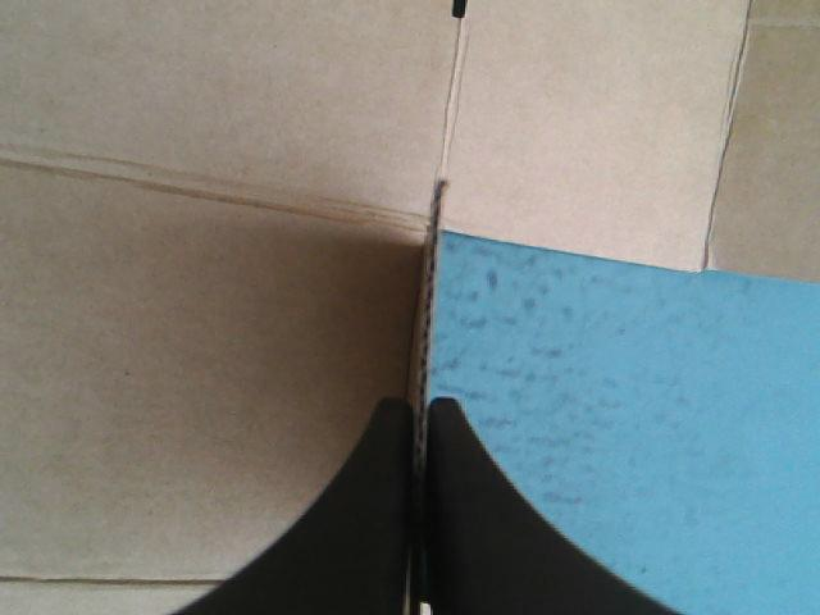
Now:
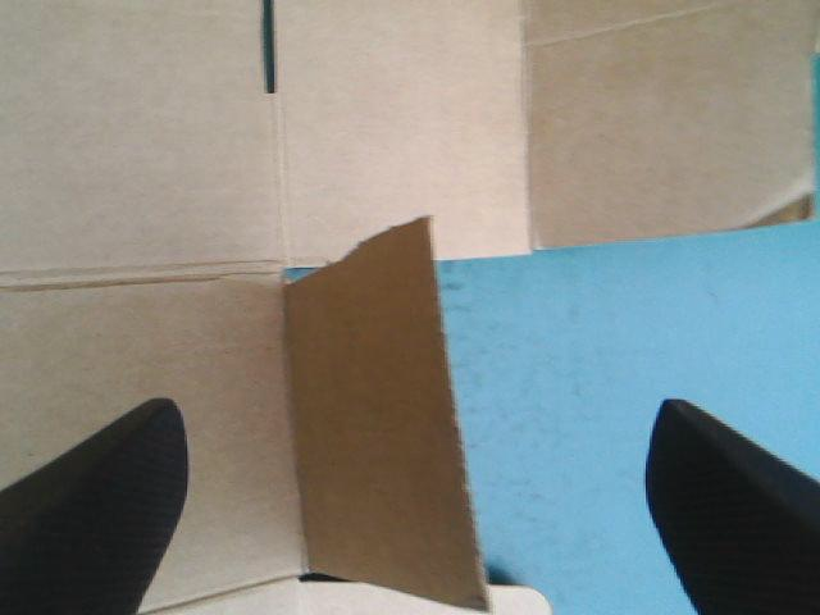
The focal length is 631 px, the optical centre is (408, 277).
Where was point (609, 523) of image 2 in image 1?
[749, 433]
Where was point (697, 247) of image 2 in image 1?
out of view
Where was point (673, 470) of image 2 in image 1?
on the gripper
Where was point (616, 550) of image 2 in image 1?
[751, 463]
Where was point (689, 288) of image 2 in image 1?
out of view
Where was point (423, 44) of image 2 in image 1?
out of view
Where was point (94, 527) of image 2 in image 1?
on the gripper
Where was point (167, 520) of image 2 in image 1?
on the gripper
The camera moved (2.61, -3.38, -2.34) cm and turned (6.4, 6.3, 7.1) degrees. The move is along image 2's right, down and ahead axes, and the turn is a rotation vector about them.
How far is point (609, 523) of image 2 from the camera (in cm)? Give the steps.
In image 1: (749, 433)
Lens distortion: small
Corrected for the turn = (749, 433) rotated by (-6.4, -6.3, -7.1) degrees = (693, 461)
Disparity in x = 693 - 609 = 84 px
Pixels from centre = 693 - 408 = 285 px
Depth = (focal length · move right - pixels from centre · move ahead) / disparity = (631 · 2.61 - 285 · (-2.34)) / 84 = (1646.91 - (-666.9)) / 84 = 2313.81 / 84 = 27.5 cm
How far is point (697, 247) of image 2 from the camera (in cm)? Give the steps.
In image 1: out of view, so can't triangulate
Depth by eye ≈ 30.9 cm
